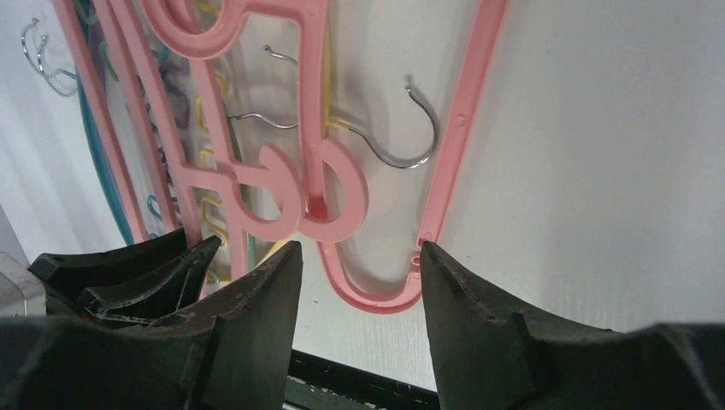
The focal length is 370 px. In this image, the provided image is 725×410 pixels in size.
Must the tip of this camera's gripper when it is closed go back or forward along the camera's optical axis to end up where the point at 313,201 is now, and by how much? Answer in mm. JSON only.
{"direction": "forward", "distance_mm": 109}

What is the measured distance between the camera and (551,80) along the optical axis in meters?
0.195

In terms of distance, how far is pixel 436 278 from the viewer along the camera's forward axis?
116 millimetres

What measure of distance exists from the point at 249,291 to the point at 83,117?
16.06 inches

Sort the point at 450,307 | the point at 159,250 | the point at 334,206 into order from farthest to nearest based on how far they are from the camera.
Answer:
the point at 159,250
the point at 334,206
the point at 450,307

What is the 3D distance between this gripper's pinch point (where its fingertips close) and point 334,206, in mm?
110

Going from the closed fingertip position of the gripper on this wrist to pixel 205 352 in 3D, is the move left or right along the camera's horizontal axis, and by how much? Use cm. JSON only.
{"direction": "left", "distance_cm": 2.3}

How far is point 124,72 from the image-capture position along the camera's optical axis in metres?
0.295

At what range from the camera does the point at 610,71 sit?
18.3cm

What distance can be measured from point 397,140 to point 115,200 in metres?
0.349

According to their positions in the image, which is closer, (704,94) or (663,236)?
(704,94)

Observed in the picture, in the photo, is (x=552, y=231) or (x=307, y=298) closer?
(x=552, y=231)

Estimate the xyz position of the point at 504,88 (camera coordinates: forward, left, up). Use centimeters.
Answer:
(20.6, -7.8, 6.6)

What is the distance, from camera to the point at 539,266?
23.6 cm

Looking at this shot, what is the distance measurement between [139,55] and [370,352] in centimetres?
31.0

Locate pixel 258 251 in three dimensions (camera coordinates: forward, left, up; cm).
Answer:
(33.4, 9.7, -4.2)

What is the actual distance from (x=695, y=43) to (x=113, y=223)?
0.547 meters

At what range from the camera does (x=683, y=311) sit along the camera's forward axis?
8.22 inches

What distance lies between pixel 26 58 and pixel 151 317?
34.2 cm

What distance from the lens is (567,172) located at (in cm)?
20.9

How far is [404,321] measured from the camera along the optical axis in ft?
0.996

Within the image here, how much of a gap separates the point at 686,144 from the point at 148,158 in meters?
0.384

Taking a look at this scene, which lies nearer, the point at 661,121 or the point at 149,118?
the point at 661,121

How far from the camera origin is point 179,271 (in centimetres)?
29.3

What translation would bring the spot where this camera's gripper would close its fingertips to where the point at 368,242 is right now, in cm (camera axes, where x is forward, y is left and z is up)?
(13.8, -0.4, -1.2)

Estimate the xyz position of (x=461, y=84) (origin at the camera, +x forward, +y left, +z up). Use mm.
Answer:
(211, -55, 70)

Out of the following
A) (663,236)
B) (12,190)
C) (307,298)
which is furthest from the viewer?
(12,190)
